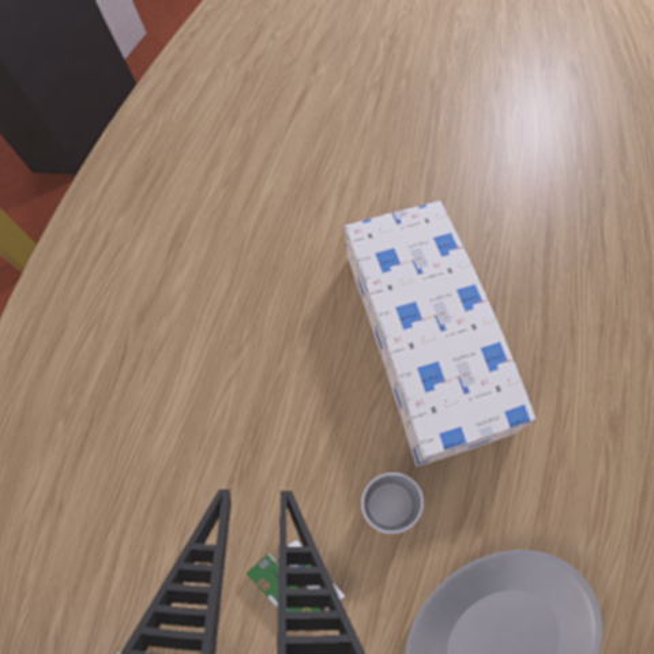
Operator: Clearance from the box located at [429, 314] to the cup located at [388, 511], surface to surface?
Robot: 0.018 metres
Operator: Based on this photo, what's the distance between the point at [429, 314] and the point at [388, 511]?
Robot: 0.188 metres
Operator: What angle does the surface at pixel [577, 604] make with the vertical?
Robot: 70°
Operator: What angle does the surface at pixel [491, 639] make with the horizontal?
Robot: 0°
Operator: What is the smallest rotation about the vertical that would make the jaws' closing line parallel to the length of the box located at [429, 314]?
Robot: 76°
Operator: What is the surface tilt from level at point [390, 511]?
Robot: 0°
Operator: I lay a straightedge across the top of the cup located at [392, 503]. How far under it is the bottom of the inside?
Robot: 0.043 metres
